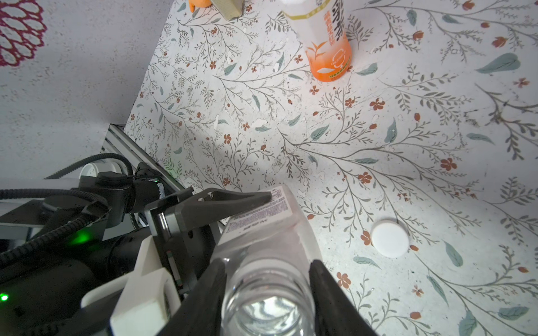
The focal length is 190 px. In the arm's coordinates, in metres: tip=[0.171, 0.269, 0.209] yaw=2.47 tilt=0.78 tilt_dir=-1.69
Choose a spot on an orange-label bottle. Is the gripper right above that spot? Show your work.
Orange-label bottle: pixel (314, 16)
Going straight down, the gripper lands at: (267, 271)
Offset right in the picture ≈ 0.015 m
Offset up in the picture ≈ 0.191 m
Picture right, in the arm's axes = (cos(yaw), sin(yaw)) = (cos(2.47), sin(2.47)) = (-0.783, 0.622)
Picture up, in the arm's axes = (-sin(yaw), cos(yaw)) = (-0.622, -0.783)
Move = offset right * picture right + offset up * picture up = 0.015 * (-0.783, 0.622) + 0.191 * (-0.622, -0.783) = (-0.131, -0.140) m
New position = tip + move = (0.171, 0.269) + (-0.131, -0.140) = (0.040, 0.129) m
Length of the move = sqrt((-0.131)^2 + (-0.140)^2) = 0.192 m
Lined up (within 0.02 m)? 0.192 >= 0.02, so no
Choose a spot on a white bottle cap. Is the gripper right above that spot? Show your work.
White bottle cap: pixel (389, 238)
Going straight down, the gripper lands at: (267, 271)
Offset right in the picture ≈ 0.069 m
Offset up in the picture ≈ -0.008 m, ignoring height (the point only appears above the landing spot because of the viewpoint)
Picture right, in the arm's axes = (cos(yaw), sin(yaw)) = (cos(2.47), sin(2.47)) = (-0.783, 0.622)
Picture up, in the arm's axes = (-sin(yaw), cos(yaw)) = (-0.622, -0.783)
Move = offset right * picture right + offset up * picture up = 0.069 * (-0.783, 0.622) + (-0.008) * (-0.622, -0.783) = (-0.049, 0.049) m
New position = tip + move = (0.171, 0.269) + (-0.049, 0.049) = (0.122, 0.318) m
Length of the move = sqrt((-0.049)^2 + 0.049^2) = 0.069 m
Lined up (within 0.02 m)? 0.069 >= 0.02, so no
